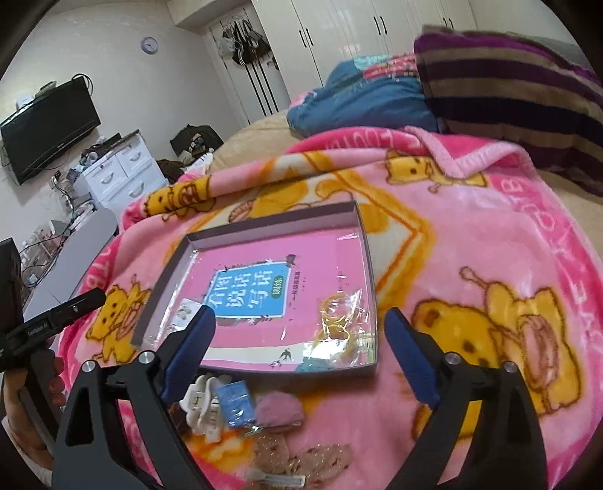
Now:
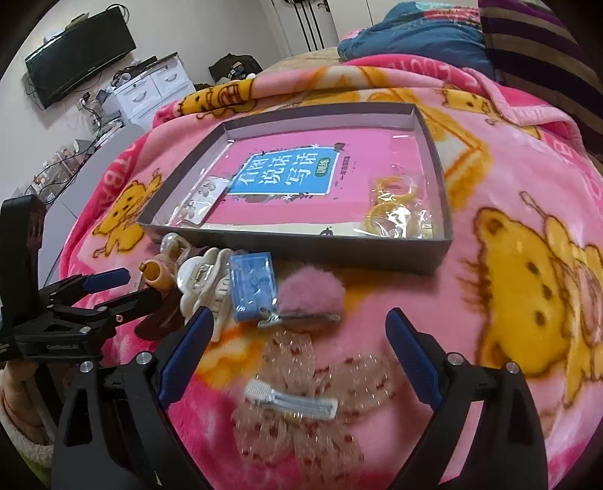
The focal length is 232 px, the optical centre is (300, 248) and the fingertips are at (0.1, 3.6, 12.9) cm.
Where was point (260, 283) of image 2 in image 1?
[241, 404]
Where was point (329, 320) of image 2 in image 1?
[293, 425]
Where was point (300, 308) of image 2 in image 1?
[271, 422]
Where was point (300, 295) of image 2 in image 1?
[270, 415]
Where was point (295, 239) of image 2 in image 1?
[260, 373]
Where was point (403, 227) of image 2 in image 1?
[343, 349]
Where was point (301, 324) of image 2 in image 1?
[275, 429]
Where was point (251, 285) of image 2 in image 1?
[235, 406]
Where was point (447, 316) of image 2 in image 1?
[386, 408]
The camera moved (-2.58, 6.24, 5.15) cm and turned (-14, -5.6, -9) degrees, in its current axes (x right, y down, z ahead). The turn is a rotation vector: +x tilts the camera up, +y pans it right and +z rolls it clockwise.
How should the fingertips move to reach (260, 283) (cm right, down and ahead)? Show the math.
Same point in image 1: (241, 404)
Lens distortion: too large to triangulate
Estimated depth ≈ 14.6 cm
Right of the camera = (x - centre x) × depth / focal length = (260 - 300) × 14.6 / 232 = -2.5 cm
Down from the camera = (y - centre y) × depth / focal length = (283 - 248) × 14.6 / 232 = 2.2 cm
From the fingertips = (right, down, depth) - fingertips = (-2.5, 2.2, 14.6) - (0.1, 3.6, 12.9) = (-2.6, -1.4, 1.7) cm
If I closed now, would that point be between the fingertips? no
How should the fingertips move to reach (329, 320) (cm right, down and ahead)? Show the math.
Same point in image 1: (293, 425)
Lens distortion: too large to triangulate
Estimated depth ≈ 12.8 cm
Right of the camera ≈ 1.7 cm
Down from the camera ≈ 4.1 cm
From the fingertips = (right, down, depth) - fingertips = (1.7, 4.1, 12.8) - (0.1, 3.6, 12.9) = (1.6, 0.5, -0.1) cm
If I closed now, would that point be between the fingertips? yes
